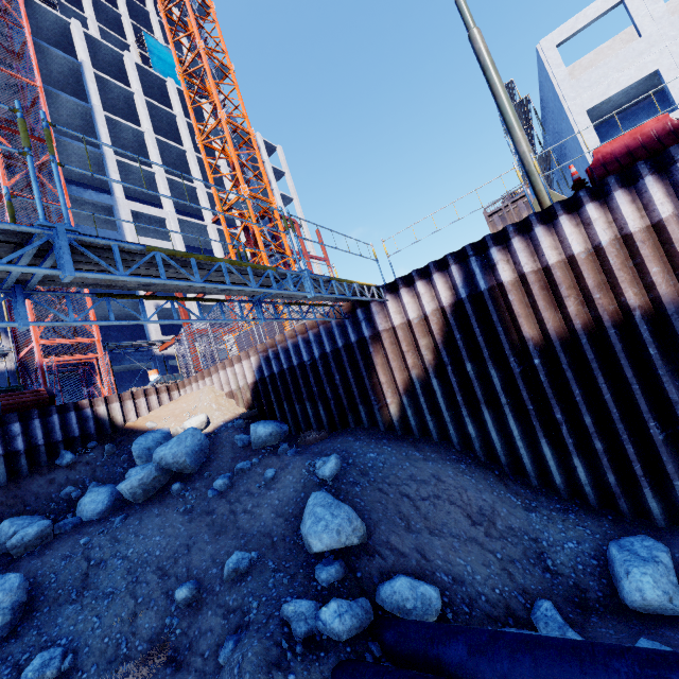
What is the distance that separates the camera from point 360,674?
442 centimetres

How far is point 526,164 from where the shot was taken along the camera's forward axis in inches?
350

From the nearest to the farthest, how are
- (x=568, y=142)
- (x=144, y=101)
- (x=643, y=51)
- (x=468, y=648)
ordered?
(x=468, y=648) < (x=643, y=51) < (x=568, y=142) < (x=144, y=101)

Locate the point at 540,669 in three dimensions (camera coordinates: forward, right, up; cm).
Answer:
(384, 228, -374)

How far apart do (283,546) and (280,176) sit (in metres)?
49.0

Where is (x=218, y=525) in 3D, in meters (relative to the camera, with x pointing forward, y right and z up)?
(8.07, -2.89, -4.43)

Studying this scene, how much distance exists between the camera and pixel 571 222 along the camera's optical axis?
7.47m

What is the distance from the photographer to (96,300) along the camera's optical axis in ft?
71.7

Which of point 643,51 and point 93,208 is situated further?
point 93,208

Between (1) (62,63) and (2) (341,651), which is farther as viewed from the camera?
(1) (62,63)

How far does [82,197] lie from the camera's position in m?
23.2

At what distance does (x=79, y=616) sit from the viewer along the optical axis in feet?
21.5

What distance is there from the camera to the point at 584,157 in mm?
18062

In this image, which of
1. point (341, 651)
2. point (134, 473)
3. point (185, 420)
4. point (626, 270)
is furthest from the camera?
point (185, 420)

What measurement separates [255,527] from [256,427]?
131 inches

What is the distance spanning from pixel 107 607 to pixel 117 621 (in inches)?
18.0

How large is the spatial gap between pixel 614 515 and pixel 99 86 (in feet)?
138

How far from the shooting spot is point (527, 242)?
8.00 meters

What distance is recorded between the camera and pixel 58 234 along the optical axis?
3.36 meters

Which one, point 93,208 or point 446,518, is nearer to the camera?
point 446,518

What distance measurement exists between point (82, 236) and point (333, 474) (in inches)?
272

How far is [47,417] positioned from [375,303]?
1185 cm

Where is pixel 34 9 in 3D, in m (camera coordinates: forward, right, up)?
(25.72, -23.11, 25.04)
